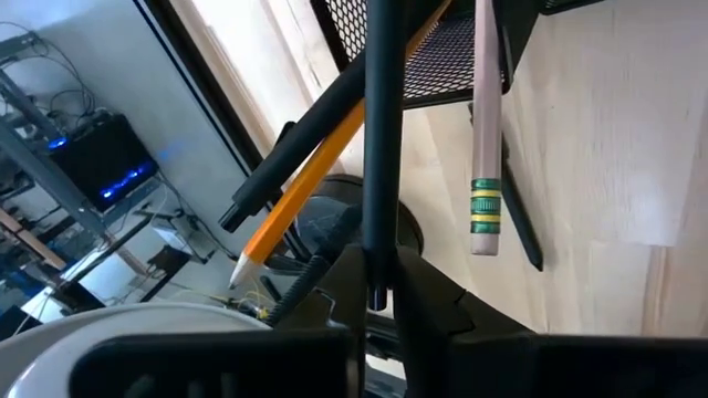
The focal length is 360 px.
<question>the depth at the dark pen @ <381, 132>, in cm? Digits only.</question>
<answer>8.8</answer>
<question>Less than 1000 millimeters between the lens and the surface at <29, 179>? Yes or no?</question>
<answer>No.</answer>
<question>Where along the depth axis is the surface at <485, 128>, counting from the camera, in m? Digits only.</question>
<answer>0.095</answer>
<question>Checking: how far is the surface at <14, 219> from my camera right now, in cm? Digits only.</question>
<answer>227.2</answer>
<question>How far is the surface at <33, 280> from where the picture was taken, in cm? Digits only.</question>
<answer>236.8</answer>
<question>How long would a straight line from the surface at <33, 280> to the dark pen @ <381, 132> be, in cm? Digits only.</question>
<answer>319.1</answer>
